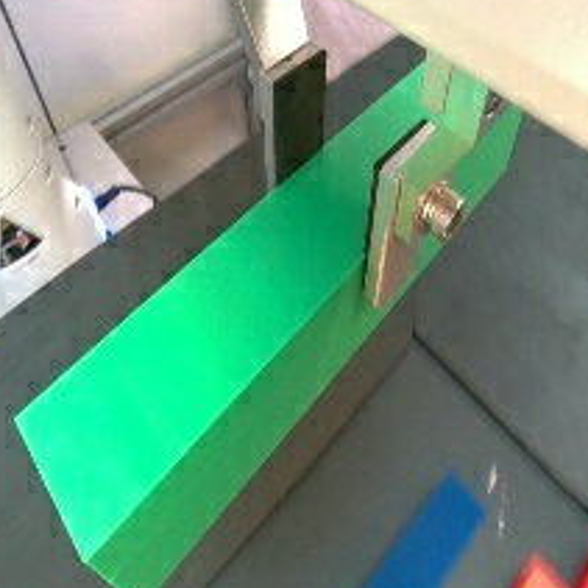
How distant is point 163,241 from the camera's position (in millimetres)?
321

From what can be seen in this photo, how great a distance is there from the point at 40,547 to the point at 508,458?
0.374 m

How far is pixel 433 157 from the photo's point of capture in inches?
4.99

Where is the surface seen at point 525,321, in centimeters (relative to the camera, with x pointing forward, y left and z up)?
(38.2, -20.8, -1.9)

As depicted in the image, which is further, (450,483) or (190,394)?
(450,483)

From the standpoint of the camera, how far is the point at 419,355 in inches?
17.32

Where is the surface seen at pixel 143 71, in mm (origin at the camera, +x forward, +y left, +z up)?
(714, 240, 267)

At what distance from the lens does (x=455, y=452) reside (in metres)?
0.388

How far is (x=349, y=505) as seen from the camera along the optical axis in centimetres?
37.0

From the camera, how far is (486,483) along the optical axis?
1.222 ft

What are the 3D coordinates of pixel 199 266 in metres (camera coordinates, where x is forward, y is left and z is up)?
(0.150, 0.032, 0.007)

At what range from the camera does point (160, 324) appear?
0.138m

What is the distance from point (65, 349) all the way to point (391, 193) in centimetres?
24.8

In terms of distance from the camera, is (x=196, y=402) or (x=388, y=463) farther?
(x=388, y=463)

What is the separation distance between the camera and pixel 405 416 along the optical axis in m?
0.408

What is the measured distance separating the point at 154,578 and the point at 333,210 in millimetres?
111

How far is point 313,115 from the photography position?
16.8cm

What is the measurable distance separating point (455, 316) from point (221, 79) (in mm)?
523

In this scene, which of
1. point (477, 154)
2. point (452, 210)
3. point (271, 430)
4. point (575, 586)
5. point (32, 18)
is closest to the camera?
point (452, 210)

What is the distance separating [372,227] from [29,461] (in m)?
0.259

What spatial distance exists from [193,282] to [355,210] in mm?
63

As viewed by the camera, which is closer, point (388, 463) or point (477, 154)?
point (477, 154)

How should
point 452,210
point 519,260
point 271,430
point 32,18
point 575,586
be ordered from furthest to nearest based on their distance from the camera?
point 32,18 > point 519,260 > point 575,586 > point 271,430 > point 452,210
